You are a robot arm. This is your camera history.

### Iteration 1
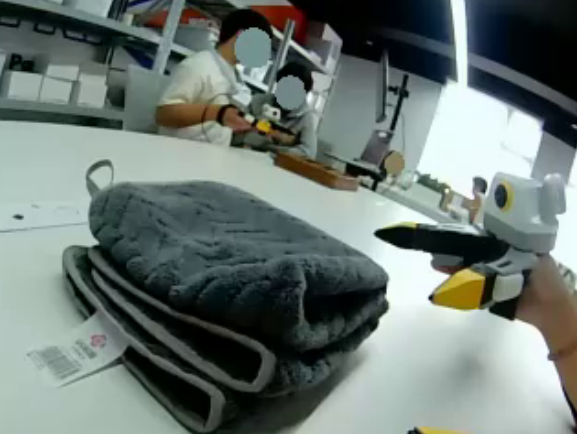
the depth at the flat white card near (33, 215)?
about 29.7 centimeters

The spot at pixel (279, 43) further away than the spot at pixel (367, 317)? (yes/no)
yes

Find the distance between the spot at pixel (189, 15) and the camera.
about 319.1 centimeters

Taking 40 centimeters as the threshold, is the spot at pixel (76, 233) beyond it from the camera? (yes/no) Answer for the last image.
no


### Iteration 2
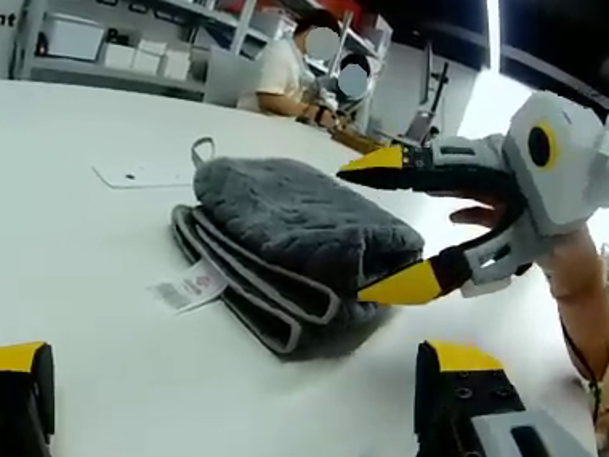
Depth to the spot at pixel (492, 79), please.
about 522.2 centimeters

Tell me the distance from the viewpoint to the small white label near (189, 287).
about 21.8 centimeters


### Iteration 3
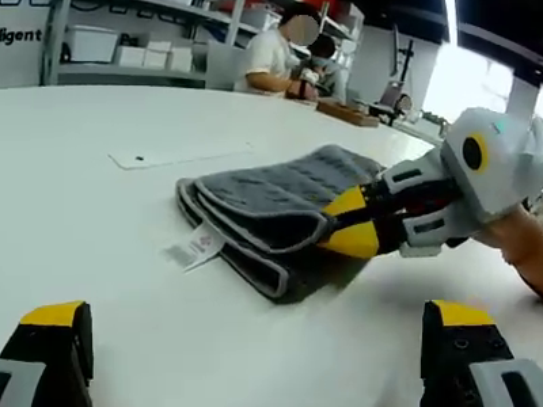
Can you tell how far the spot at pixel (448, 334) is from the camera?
about 8.0 centimeters

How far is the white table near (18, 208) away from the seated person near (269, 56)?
about 154.3 centimeters

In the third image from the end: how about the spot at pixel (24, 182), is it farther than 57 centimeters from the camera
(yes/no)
no


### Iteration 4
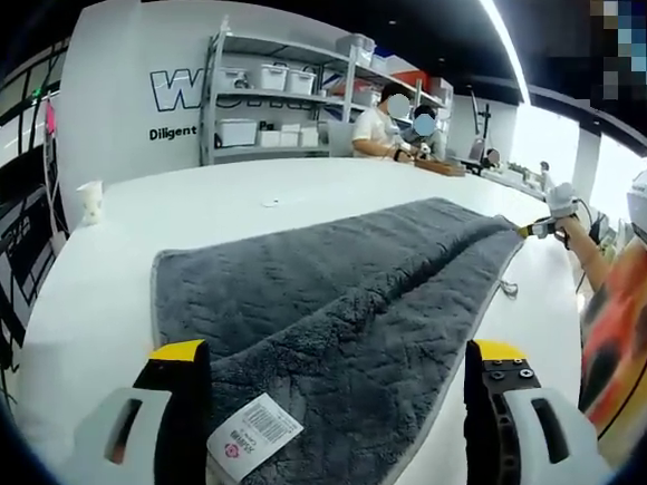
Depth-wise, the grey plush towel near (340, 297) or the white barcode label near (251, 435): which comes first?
the white barcode label

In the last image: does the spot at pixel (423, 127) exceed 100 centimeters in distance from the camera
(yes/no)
yes

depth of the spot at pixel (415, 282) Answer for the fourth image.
about 25.8 centimeters

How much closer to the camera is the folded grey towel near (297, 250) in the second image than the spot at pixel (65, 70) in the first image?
183.1 centimeters

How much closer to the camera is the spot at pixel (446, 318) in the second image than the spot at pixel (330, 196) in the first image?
80.1 centimeters

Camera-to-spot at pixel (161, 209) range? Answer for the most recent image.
about 43.0 centimeters

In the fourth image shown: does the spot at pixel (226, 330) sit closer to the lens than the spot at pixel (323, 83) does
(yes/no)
yes

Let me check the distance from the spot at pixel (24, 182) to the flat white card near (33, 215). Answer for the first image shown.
about 11.1 centimeters

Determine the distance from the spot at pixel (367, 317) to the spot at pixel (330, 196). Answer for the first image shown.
about 89.6 centimeters

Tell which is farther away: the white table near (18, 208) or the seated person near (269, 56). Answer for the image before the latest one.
the seated person

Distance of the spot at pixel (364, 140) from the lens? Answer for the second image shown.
about 141.9 centimeters

